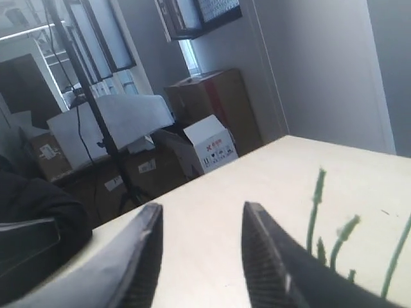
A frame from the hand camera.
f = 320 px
The separation between the fingertips and the stems located at <312, 212> measures 43.7 cm.
